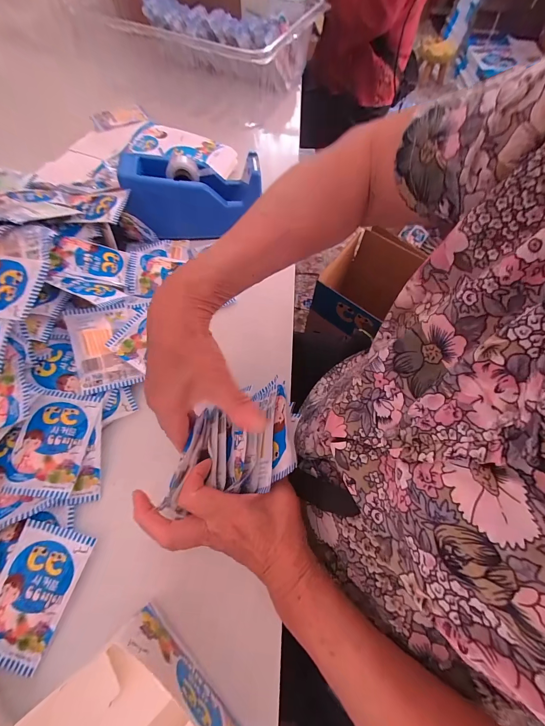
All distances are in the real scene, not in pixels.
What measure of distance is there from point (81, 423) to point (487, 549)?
35.1 centimetres

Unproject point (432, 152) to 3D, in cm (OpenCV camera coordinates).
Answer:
(11.0, -14.4, 19.7)

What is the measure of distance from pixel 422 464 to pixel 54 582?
32.8 cm

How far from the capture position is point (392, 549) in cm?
18.9

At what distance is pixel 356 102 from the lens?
3.226ft

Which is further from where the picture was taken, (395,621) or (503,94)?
(395,621)

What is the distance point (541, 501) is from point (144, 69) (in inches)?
38.47

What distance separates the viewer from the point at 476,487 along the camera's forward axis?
0.16 metres

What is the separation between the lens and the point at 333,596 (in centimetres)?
23.4

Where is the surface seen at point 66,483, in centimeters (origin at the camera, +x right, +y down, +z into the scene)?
(-20.3, 11.9, 28.3)

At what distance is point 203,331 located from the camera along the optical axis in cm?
21.5

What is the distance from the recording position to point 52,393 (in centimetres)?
31.2

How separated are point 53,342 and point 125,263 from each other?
0.455 feet

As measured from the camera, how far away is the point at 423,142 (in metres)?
0.20

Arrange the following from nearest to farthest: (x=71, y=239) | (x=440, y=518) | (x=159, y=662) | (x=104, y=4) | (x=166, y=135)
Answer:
(x=440, y=518)
(x=159, y=662)
(x=71, y=239)
(x=166, y=135)
(x=104, y=4)

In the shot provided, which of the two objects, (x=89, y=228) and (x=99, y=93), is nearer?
(x=89, y=228)

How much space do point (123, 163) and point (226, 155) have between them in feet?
0.70

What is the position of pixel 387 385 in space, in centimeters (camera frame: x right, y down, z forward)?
(9.1, 1.8, 22.7)

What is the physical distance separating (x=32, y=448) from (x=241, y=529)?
0.734ft

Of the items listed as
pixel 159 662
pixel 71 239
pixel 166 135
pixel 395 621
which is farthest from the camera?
pixel 166 135

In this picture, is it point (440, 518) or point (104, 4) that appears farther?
point (104, 4)

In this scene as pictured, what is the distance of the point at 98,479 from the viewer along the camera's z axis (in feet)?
0.99

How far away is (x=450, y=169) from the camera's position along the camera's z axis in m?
0.19
